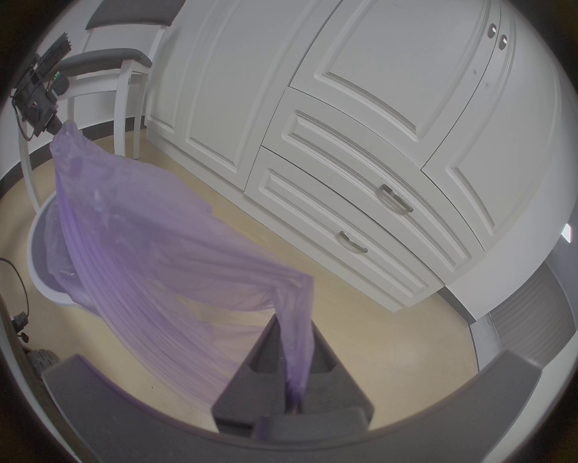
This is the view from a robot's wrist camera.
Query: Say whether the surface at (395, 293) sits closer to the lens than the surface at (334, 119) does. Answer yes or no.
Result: no
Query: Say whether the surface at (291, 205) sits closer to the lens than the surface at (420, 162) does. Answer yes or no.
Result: no
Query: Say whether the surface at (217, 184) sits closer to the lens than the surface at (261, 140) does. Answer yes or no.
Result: no
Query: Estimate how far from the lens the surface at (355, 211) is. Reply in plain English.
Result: Depth: 41.9cm.
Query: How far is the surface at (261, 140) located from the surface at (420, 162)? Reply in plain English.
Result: My estimate is 43.3cm.
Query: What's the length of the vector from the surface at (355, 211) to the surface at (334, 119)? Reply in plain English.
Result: About 24.8cm.
